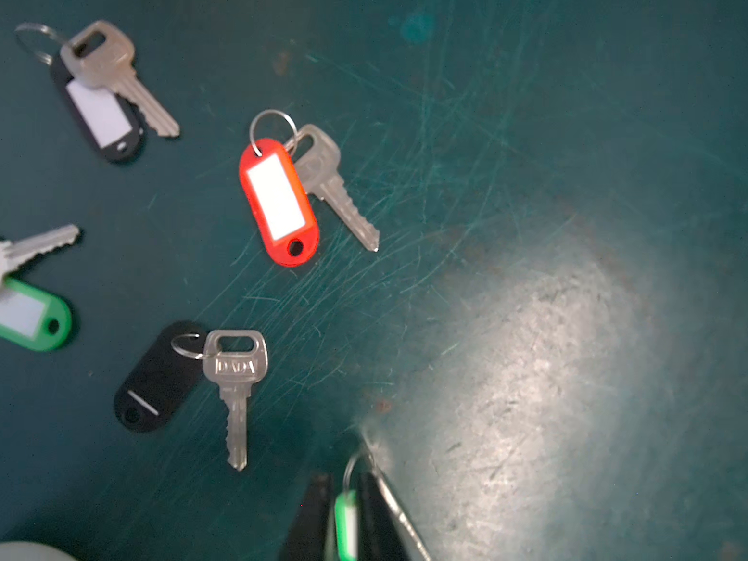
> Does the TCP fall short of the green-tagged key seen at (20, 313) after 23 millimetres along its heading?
Yes
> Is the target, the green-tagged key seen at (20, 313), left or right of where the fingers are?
left
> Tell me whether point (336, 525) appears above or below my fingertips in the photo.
Below
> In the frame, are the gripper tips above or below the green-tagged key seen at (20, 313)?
Below
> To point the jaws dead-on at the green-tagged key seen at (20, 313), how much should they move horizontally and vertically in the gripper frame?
Left 129 millimetres, up 23 millimetres
